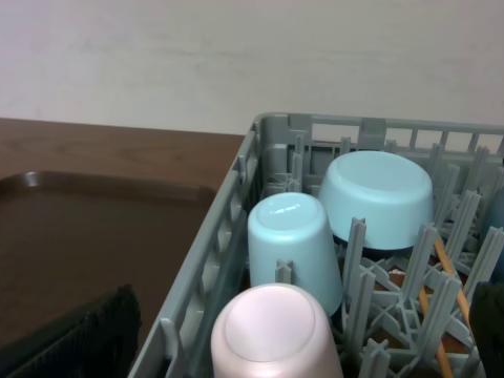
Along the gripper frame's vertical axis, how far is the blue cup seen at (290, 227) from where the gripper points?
down: 4.7 centimetres
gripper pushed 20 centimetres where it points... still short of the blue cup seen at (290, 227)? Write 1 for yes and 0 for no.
0
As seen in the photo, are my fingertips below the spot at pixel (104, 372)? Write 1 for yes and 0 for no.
0
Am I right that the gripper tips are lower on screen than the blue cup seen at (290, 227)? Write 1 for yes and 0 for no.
1
